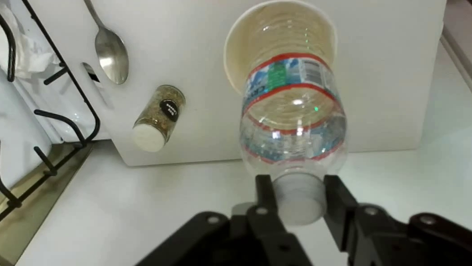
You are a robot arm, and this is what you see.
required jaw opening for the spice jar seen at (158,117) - 1.6 in.
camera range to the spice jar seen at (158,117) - 15.0 in.
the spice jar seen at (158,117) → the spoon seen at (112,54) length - 3.9 in.
